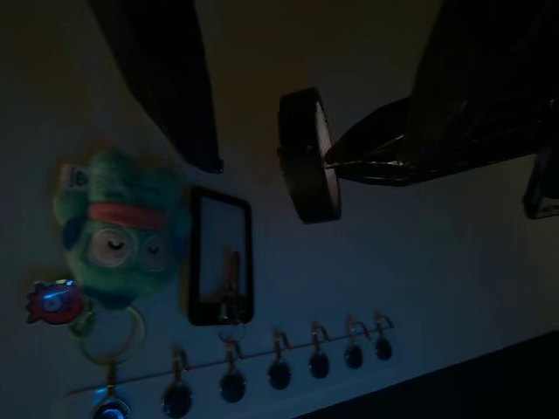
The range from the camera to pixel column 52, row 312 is 21 centimeters.
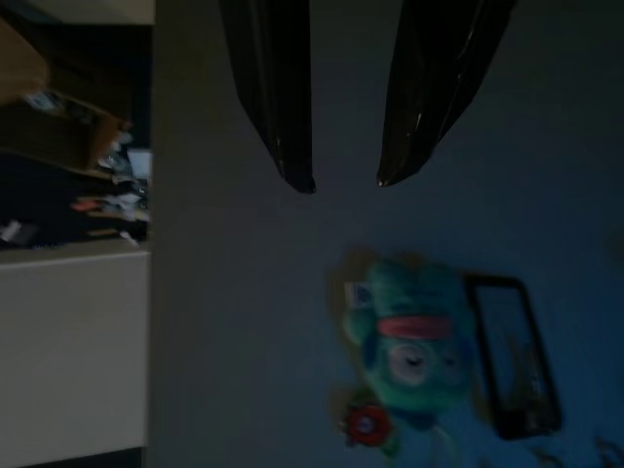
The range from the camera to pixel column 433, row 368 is 23 centimeters.
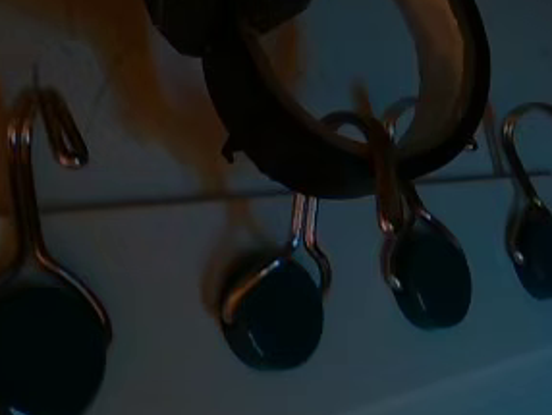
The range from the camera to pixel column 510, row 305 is 19 centimeters.
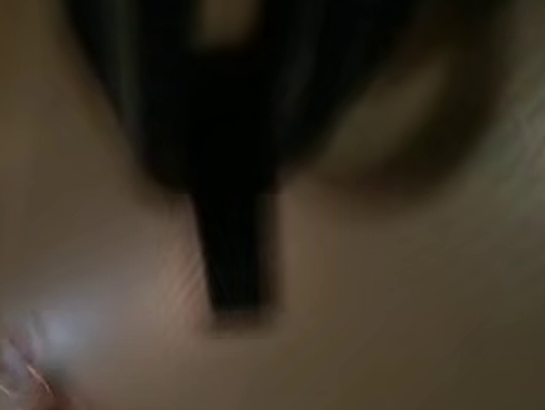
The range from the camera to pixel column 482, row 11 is 11 centimeters.
